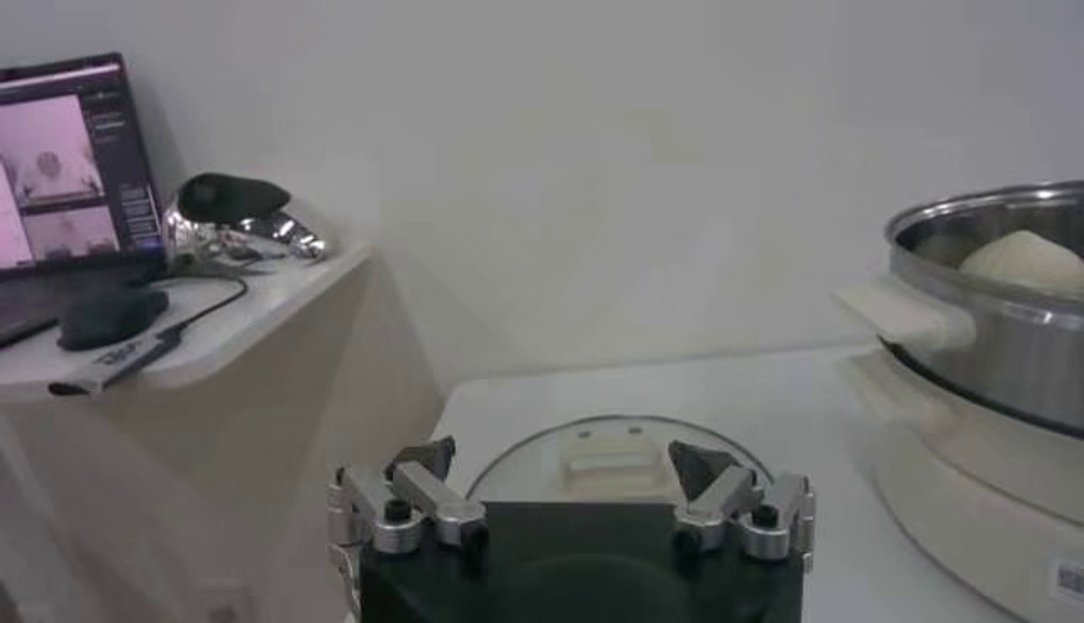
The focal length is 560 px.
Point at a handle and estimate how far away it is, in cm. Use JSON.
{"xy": [917, 320], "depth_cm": 32.3}
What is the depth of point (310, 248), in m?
0.637
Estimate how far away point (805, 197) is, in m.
0.633
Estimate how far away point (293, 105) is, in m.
0.655
